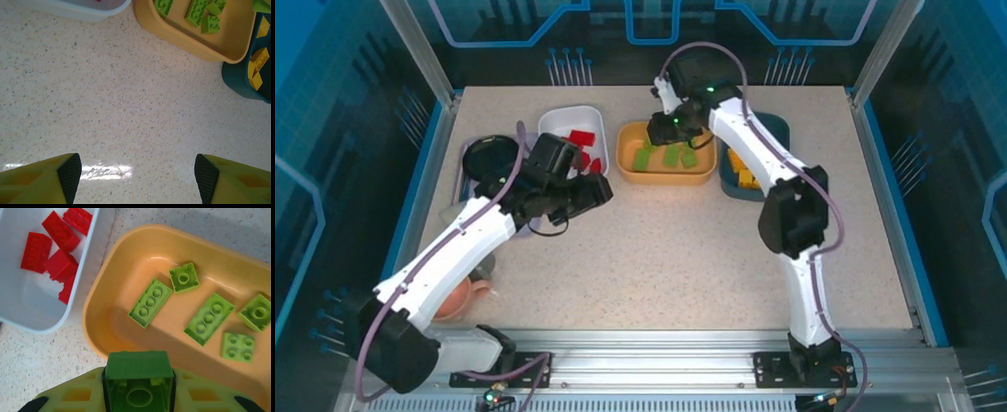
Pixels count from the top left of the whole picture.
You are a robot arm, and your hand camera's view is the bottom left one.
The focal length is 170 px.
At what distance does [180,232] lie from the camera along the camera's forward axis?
0.603ft

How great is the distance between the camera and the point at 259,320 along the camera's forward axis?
19.4 centimetres

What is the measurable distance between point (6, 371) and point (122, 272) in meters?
0.282

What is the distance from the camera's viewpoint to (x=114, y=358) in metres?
0.081

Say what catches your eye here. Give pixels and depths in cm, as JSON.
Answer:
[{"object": "orange bowl", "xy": [90, 311], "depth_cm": 22.2}, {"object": "green lego", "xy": [137, 365], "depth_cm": 7.7}]

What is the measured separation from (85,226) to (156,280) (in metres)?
0.139

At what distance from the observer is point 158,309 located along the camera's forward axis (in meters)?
0.237

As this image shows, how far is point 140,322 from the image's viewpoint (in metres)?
0.242

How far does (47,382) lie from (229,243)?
0.353m

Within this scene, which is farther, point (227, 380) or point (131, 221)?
point (131, 221)

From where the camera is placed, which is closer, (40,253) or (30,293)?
(40,253)

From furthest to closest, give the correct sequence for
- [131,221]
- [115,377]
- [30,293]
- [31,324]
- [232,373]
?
1. [30,293]
2. [131,221]
3. [31,324]
4. [232,373]
5. [115,377]

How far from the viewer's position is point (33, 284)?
1.022 feet

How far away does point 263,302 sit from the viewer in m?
0.195

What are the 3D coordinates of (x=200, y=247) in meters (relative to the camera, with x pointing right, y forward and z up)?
(0.070, 0.184, 0.066)

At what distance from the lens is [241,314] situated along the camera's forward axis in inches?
7.78

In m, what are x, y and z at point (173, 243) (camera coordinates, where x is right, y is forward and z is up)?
(0.044, 0.199, 0.077)

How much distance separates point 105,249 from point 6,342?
0.252m
